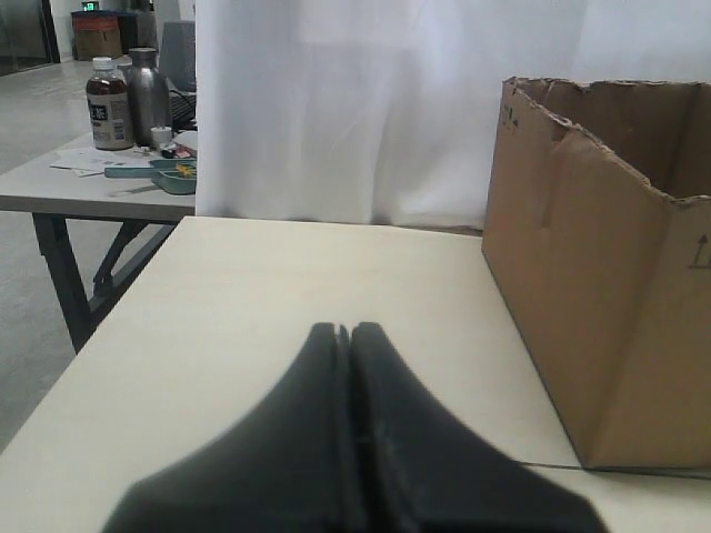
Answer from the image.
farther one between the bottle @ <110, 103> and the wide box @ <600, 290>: the bottle
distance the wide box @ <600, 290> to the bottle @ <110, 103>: 0.91 meters
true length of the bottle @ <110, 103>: 0.17 meters
